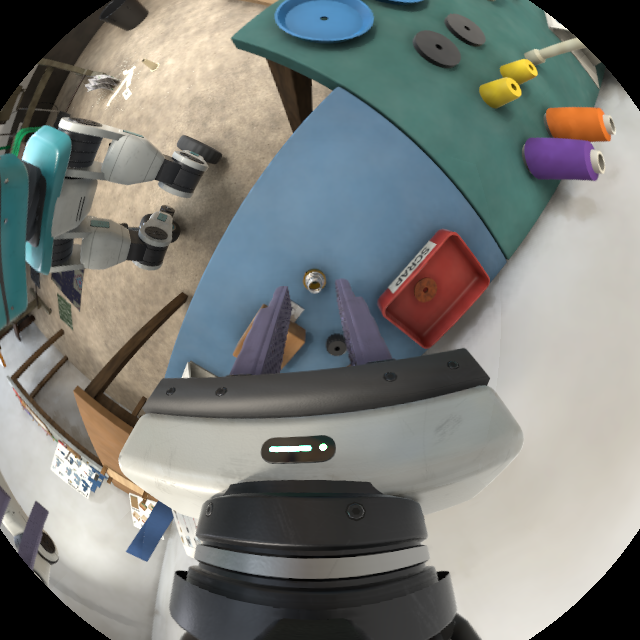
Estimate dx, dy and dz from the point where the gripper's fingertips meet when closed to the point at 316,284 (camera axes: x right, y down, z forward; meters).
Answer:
(0.002, -0.015, 0.033)

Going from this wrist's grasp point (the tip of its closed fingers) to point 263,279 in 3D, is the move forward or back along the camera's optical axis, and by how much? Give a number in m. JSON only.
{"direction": "forward", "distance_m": 0.038}

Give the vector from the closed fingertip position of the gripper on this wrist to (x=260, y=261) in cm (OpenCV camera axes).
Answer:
(-5.7, -4.0, 2.8)

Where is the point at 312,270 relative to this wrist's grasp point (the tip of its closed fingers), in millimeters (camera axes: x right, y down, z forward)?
(-2, -28, 26)

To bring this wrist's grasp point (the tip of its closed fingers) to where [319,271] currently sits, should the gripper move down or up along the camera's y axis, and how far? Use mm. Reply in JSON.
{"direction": "up", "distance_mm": 27}

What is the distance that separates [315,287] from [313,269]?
20 mm

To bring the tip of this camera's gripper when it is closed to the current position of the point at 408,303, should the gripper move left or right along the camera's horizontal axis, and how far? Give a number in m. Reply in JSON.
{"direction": "right", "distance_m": 0.110}

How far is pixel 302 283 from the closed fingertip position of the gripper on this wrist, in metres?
0.046

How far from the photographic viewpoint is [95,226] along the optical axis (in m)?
0.365

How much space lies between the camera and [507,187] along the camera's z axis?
184 mm

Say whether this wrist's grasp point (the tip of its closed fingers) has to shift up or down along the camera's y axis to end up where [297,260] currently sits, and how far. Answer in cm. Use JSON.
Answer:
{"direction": "up", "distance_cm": 4.0}

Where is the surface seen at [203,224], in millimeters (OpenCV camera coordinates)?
(-548, -450, 925)

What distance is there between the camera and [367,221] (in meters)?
0.216

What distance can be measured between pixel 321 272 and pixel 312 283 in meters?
0.015

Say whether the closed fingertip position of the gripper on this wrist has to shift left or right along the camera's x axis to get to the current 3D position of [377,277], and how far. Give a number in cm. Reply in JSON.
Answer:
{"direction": "right", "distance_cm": 7.0}

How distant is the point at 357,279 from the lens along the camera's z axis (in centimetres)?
24.7

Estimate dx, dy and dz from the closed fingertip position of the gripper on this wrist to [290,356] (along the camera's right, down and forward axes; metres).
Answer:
(-0.028, 0.065, 0.054)

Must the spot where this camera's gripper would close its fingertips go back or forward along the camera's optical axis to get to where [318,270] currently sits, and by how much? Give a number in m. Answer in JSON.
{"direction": "forward", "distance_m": 0.027}

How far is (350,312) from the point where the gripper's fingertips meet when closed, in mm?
74
